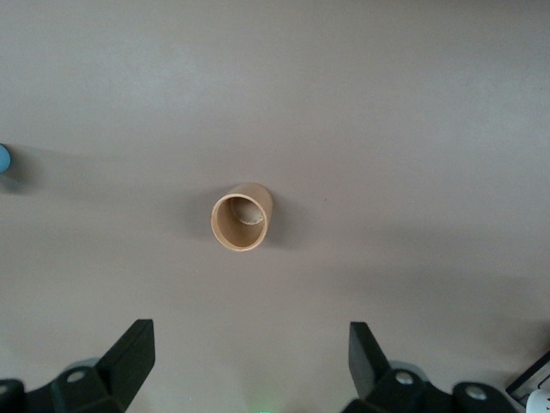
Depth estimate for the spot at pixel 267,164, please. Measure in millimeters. It's about 568mm away.
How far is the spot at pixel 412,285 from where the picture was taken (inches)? Looks like 23.7in.
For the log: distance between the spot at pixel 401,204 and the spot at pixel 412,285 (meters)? 0.153m or so.
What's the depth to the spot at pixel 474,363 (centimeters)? Maybe 63.0cm.
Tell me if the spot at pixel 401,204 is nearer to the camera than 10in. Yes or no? no
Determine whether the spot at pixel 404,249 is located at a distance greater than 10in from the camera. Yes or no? yes
